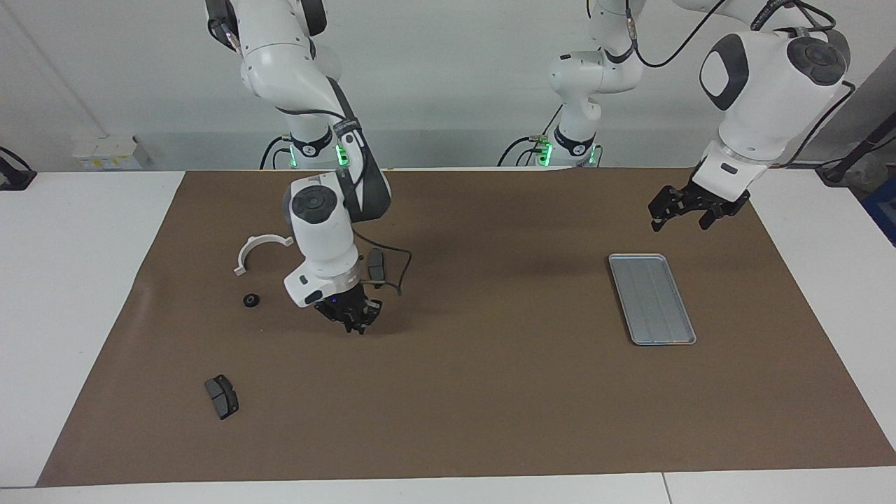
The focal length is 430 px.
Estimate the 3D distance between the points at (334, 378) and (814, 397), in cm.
98.7
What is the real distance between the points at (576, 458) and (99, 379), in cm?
95.5
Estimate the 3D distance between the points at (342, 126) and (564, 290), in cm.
61.7
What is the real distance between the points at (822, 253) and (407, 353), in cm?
108.5
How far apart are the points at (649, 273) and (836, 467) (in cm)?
49.0
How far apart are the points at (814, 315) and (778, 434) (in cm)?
33.0
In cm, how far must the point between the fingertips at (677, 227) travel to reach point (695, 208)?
8.7
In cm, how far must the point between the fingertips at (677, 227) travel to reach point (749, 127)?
25.6
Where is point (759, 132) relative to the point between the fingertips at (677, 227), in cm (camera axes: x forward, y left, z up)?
-23.2, 1.9, 11.0
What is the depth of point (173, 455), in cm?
79.2
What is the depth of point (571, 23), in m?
1.542
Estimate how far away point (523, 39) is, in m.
1.592
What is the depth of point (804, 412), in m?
0.867
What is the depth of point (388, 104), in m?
1.783
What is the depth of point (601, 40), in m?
1.038
